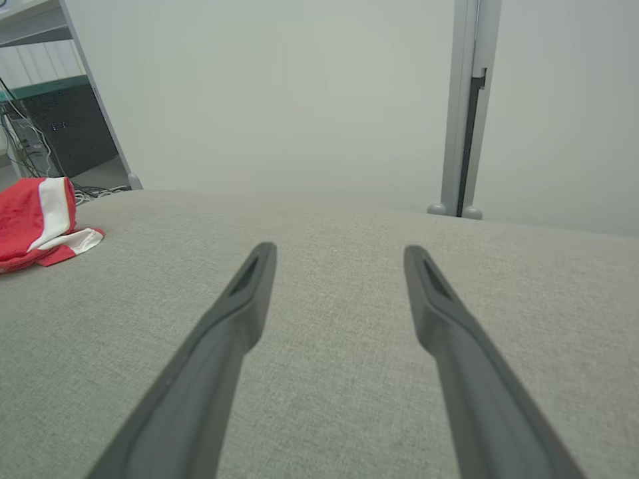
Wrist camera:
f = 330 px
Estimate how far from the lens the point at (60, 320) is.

Around 30.3 centimeters.

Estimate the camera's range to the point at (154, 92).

Somewhere near 87.2 centimeters.

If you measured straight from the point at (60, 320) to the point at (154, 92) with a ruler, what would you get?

Somewhere around 75.9 centimeters.

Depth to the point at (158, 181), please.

106.3 centimeters from the camera.

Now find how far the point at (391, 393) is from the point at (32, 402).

Looks like 25.1 centimeters.

